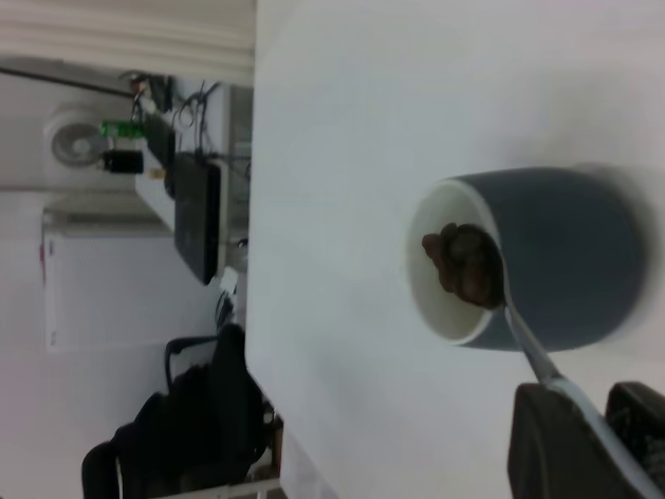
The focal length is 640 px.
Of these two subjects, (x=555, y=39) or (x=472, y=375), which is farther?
(x=472, y=375)

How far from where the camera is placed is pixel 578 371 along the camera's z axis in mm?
341

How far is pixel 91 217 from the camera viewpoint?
2800mm

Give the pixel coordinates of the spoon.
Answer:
[530,346]

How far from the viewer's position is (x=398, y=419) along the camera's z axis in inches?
20.46

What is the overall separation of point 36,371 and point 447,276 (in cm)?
295.0

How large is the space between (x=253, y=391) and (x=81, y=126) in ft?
4.351

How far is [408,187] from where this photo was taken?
1.607 ft

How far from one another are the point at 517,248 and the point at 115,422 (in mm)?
3081

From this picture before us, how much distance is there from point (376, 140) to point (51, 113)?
2449mm

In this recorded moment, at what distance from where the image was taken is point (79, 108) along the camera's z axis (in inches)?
104.90

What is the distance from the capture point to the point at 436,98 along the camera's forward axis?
0.452 m

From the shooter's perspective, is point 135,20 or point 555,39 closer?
point 555,39

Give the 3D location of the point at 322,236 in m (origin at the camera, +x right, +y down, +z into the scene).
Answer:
(-0.010, -0.013, 0.645)

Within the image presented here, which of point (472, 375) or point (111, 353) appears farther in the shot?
point (111, 353)

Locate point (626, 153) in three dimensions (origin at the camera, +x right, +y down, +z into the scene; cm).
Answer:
(13.9, -4.5, 30.9)

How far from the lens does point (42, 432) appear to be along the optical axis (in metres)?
2.921

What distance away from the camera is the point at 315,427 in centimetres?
68.6
